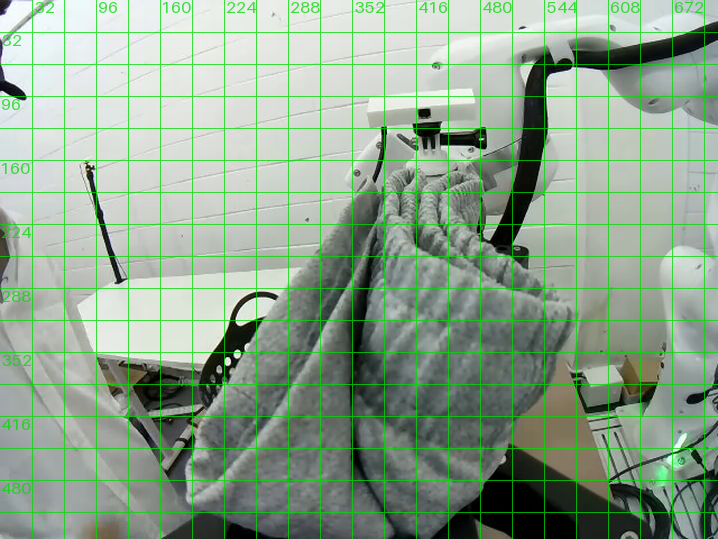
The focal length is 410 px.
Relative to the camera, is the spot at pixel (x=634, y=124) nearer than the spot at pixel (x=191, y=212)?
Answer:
yes
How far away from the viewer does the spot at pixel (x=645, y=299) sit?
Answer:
1.60 meters
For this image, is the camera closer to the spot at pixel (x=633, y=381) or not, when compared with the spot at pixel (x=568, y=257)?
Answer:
yes
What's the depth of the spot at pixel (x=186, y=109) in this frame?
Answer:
1.64 meters
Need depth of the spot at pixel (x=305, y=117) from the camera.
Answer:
1.60 meters
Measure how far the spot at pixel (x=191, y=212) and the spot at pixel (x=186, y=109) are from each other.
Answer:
0.49 meters
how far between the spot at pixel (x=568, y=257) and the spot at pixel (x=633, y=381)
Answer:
0.61 meters
